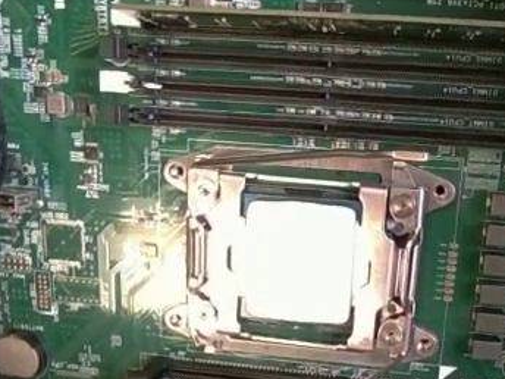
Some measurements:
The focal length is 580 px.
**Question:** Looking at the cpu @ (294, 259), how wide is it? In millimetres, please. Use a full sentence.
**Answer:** To fit around the cpu @ (294, 259), the fingers should spread 40 mm.

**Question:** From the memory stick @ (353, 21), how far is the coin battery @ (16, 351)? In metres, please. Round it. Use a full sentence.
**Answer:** A straight line from the memory stick @ (353, 21) to the coin battery @ (16, 351) would be 0.18 m long.

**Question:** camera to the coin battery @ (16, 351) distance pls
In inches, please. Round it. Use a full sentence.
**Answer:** In camera coordinates, the coin battery @ (16, 351) has a depth of 9 in.

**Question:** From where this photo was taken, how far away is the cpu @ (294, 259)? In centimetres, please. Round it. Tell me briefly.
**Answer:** The cpu @ (294, 259) sits 20 cm from the camera.

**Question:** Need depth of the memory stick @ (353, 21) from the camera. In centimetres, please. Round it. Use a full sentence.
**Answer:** The distance from the camera to the memory stick @ (353, 21) is 16 cm.

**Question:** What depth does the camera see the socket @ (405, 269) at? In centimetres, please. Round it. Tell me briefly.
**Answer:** The socket @ (405, 269) is at a depth of 20 cm.

